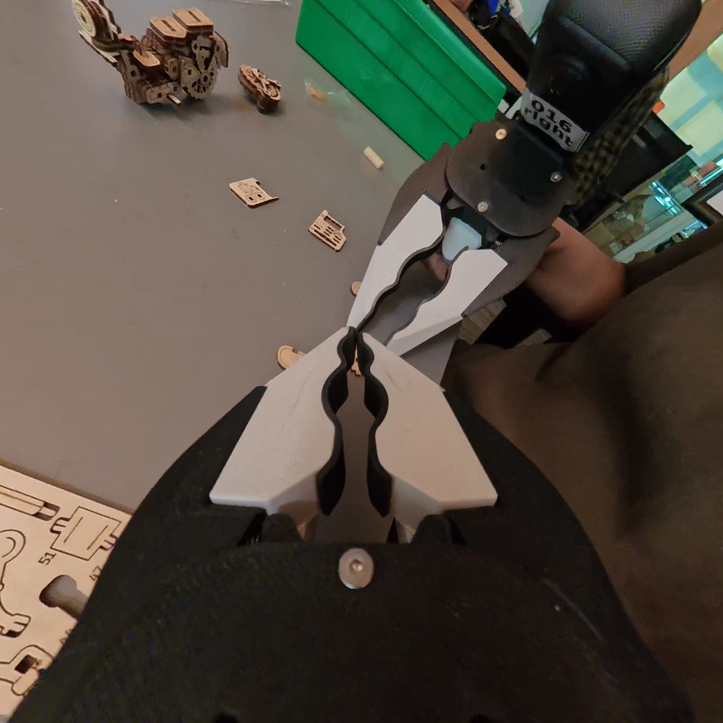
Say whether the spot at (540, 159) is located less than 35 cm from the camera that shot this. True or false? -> True
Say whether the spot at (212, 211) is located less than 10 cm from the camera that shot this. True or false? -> False
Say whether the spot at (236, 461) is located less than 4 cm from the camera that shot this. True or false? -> False
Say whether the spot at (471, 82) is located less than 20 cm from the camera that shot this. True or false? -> False
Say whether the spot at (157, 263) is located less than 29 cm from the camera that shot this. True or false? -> True
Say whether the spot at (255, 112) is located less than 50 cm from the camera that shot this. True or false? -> True
